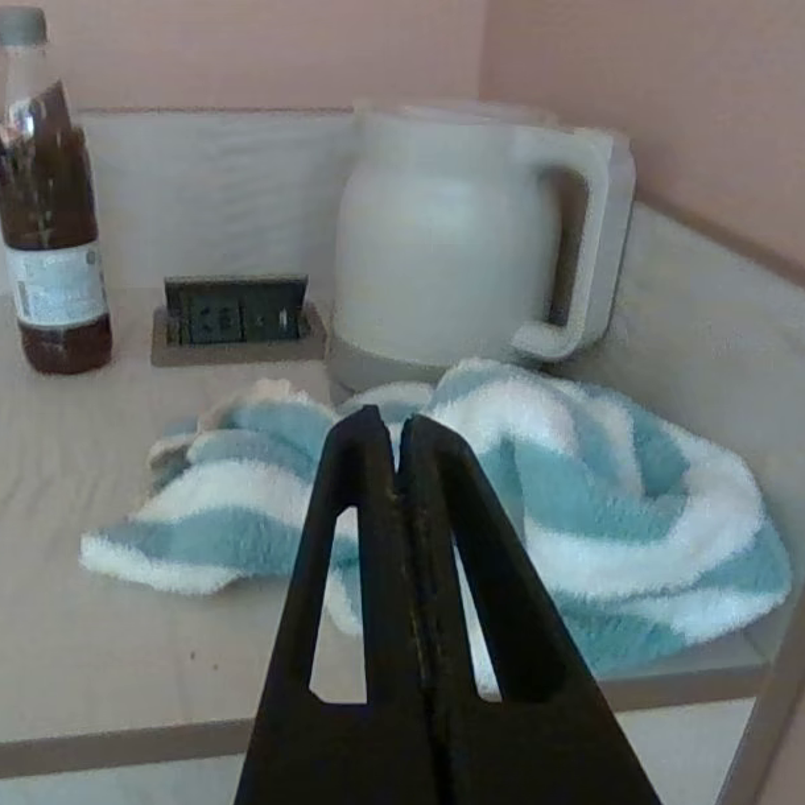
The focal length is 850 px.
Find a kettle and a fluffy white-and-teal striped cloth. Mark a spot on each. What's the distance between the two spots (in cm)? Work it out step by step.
Kettle: at (451, 202), depth ≈ 47.7 cm
Fluffy white-and-teal striped cloth: at (627, 496), depth ≈ 31.5 cm
Offset across the image ≈ 16.8 cm
Depth offset = 47.7 - 31.5 = 16.2 cm
Distance = sqrt(offset across the image^2 + depth offset^2) = sqrt(16.8^2 + 16.2^2) = 23.3 cm
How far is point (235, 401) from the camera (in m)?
0.47
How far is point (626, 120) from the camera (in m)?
0.50
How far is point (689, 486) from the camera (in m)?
0.35
